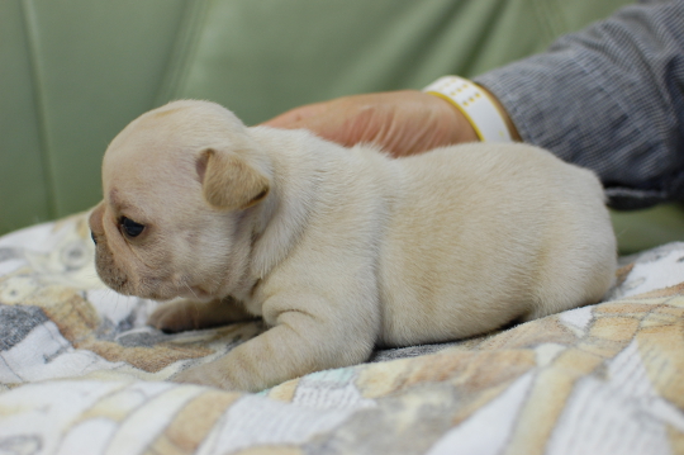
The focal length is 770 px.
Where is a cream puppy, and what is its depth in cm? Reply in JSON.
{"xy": [341, 241], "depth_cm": 29.2}
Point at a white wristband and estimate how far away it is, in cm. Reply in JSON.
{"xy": [473, 107], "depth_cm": 40.1}
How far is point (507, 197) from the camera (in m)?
0.300
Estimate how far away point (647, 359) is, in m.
0.238
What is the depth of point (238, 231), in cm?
28.5
